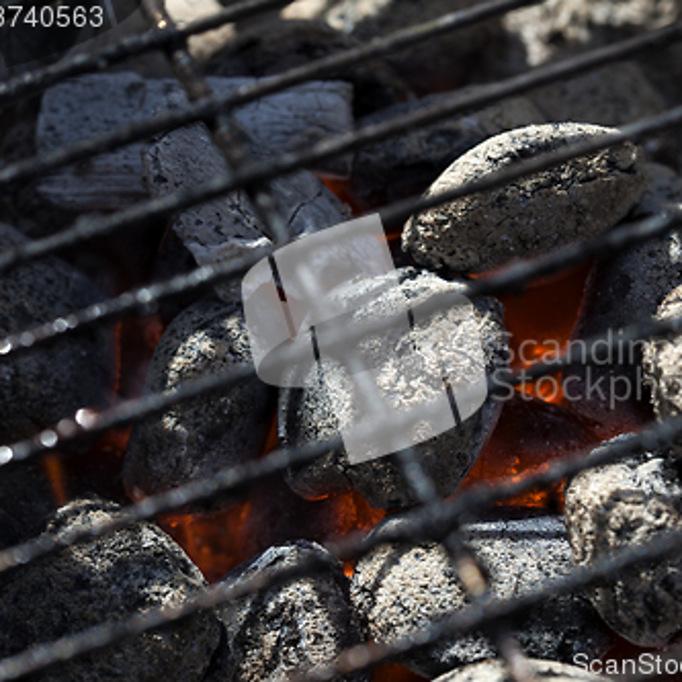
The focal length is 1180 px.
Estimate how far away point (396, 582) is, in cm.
26.3
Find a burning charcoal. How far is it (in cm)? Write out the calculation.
Location: (148, 99)
Edges: (37, 148), (349, 103)
Span in pixels = sqrt((349 - 37)^2 + (148 - 103)^2) = 315 px
Actual span: about 8.9 cm
Depth = focal length * actual span / span in pixels = 1180 * 8.9 / 315 = 33.3 cm
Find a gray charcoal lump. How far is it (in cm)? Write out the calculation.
Location: (439, 592)
Edges: (351, 590), (590, 605)
Span in pixels = sqrt((590 - 351)^2 + (605 - 590)^2) = 239 px
Actual span: about 5.4 cm
Depth = focal length * actual span / span in pixels = 1180 * 5.4 / 239 = 26.7 cm
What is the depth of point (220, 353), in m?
0.294
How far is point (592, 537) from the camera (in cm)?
25.4
